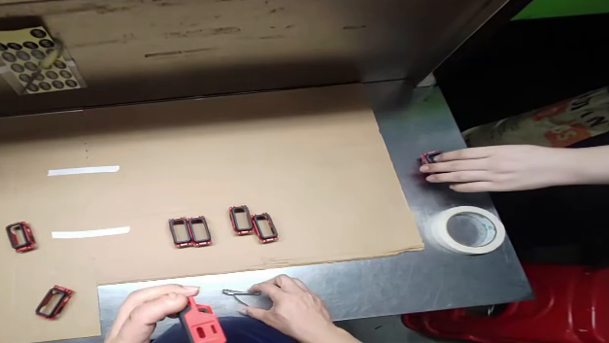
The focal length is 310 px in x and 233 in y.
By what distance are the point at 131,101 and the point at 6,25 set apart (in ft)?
0.73

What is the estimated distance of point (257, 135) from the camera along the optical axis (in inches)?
24.52

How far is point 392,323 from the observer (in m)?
1.29

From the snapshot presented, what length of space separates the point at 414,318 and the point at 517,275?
2.800 feet

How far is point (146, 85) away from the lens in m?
0.54

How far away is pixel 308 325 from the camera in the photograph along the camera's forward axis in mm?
371

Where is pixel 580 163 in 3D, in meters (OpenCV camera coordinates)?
(0.339, 0.004, 0.566)

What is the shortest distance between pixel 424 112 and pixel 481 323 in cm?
95.3

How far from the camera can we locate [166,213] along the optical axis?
0.48 m

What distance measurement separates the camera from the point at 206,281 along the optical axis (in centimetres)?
43.9

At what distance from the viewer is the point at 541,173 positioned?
565 millimetres

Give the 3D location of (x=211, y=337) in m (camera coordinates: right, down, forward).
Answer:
(-0.053, 0.140, 0.167)

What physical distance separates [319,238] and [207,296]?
8.97 inches

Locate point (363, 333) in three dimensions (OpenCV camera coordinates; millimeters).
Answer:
(261, 865, 1236)

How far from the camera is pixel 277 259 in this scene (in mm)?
500

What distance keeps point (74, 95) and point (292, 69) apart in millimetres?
388

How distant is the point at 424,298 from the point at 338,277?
144 millimetres

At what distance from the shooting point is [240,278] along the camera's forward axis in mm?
463
